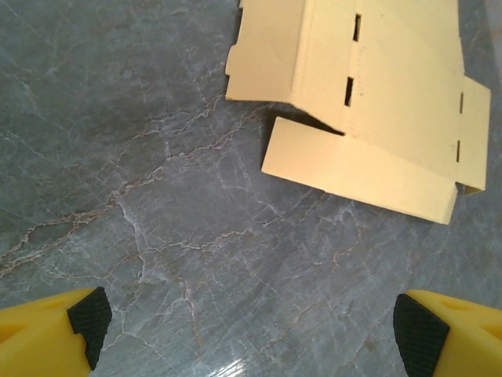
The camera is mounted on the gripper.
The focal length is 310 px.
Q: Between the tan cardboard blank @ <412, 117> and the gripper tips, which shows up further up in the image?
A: the tan cardboard blank @ <412, 117>
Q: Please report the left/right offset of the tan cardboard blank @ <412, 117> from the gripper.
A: 4.7 inches to the right
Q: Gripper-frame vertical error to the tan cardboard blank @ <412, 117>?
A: 0.8 inches up
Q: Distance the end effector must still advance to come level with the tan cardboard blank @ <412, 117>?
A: 6.3 inches
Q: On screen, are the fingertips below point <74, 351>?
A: no
